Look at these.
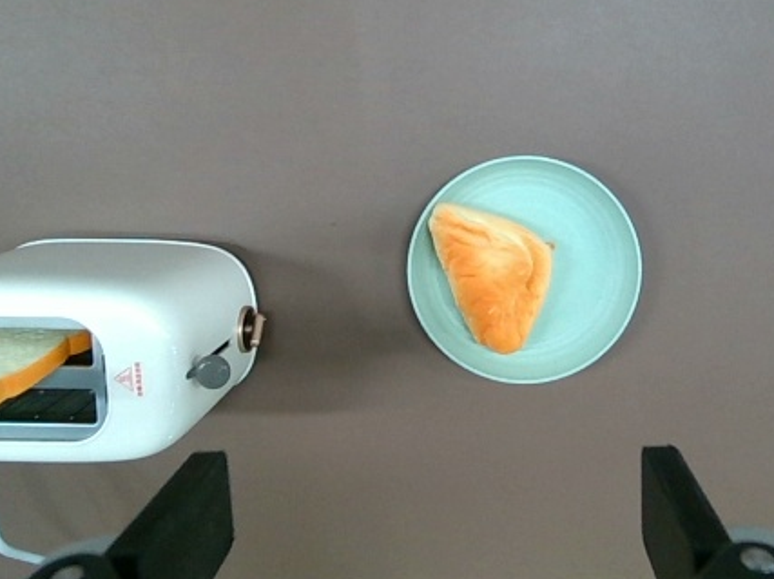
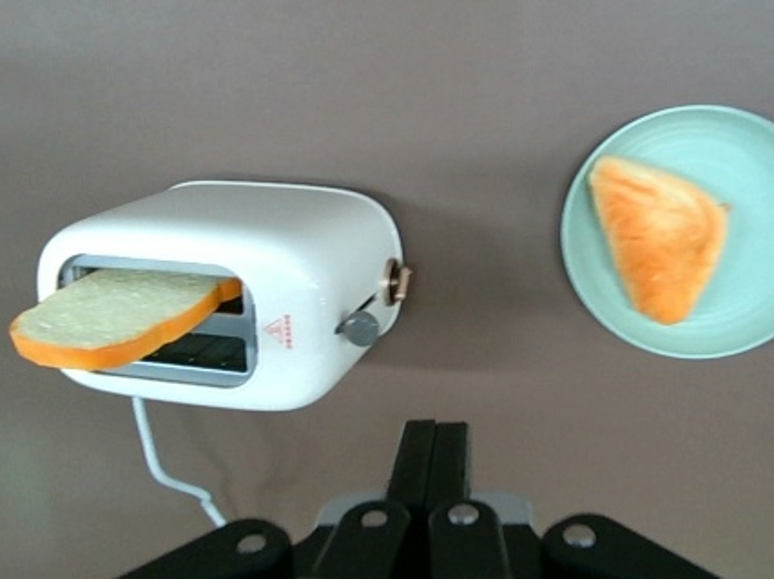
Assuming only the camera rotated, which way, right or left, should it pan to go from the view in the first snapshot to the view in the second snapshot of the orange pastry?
left
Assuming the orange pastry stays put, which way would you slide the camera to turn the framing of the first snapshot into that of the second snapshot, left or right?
left
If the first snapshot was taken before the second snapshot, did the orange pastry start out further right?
no
